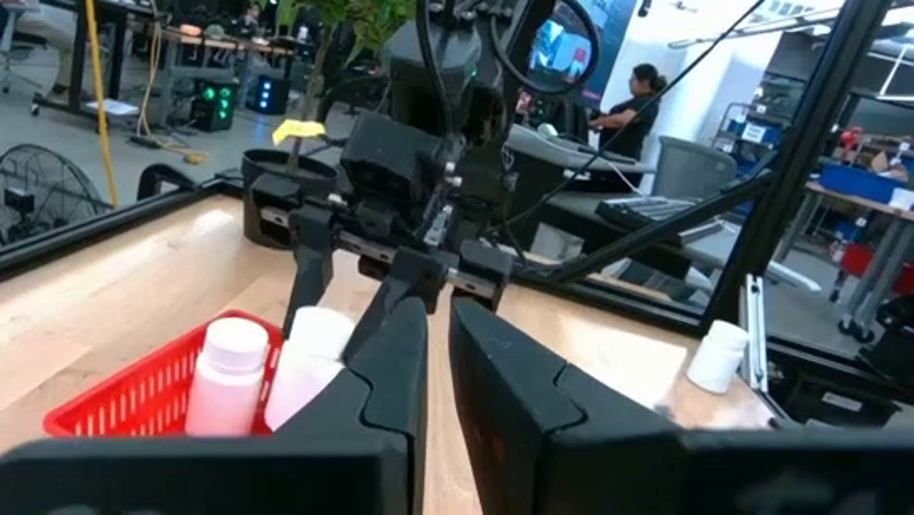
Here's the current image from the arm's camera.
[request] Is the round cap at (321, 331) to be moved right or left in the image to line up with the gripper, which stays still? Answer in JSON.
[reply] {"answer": "right"}
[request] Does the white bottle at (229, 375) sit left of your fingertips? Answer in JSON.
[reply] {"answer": true}
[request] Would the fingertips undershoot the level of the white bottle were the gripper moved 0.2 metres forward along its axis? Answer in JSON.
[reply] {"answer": false}
